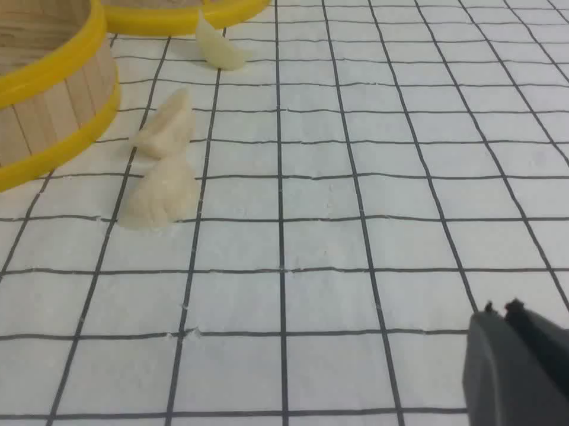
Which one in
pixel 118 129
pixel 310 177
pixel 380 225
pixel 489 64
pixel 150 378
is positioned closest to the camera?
pixel 150 378

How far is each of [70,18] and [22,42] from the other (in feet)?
0.140

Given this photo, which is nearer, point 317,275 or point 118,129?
point 317,275

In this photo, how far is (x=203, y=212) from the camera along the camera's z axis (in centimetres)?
31.3

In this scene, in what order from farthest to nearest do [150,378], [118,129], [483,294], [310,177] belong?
[118,129] > [310,177] > [483,294] > [150,378]

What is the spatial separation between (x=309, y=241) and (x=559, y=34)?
372mm

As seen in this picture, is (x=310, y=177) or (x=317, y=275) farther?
(x=310, y=177)

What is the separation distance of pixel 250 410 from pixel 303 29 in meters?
0.377

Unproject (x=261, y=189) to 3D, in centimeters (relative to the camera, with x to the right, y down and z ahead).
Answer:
(-1.4, -1.4, 33.0)

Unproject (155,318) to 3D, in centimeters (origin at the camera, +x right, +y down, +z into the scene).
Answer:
(-6.2, 5.0, 25.7)

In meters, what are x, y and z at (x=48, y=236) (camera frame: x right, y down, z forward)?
(-0.129, 0.013, 0.297)

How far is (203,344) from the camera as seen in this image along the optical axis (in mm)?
247

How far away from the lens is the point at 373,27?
1.672ft

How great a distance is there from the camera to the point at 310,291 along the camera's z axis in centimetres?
27.1

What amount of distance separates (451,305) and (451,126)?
16.5cm

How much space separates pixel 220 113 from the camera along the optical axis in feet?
1.286

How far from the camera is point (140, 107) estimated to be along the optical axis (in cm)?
39.7

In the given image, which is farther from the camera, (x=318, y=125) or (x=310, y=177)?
(x=318, y=125)

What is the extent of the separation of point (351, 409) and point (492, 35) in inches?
16.01

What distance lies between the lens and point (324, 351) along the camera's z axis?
24.5 centimetres

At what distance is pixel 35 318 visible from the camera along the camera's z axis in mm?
257

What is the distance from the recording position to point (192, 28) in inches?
19.19

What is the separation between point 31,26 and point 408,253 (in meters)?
0.346
